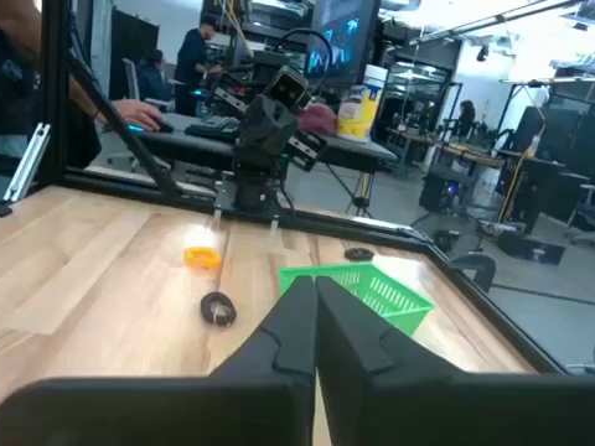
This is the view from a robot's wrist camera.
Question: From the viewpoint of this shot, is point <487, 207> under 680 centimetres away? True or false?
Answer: true

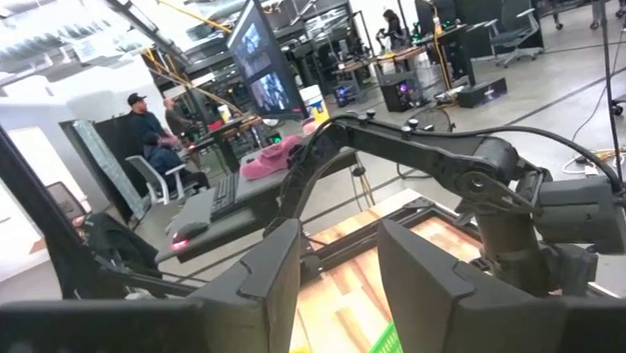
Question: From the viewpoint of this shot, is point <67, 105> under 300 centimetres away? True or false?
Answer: false

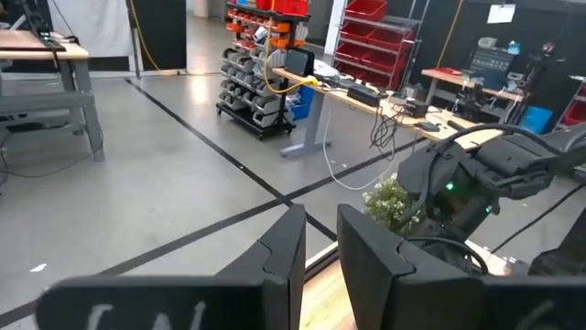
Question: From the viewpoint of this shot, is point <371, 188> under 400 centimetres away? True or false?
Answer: true

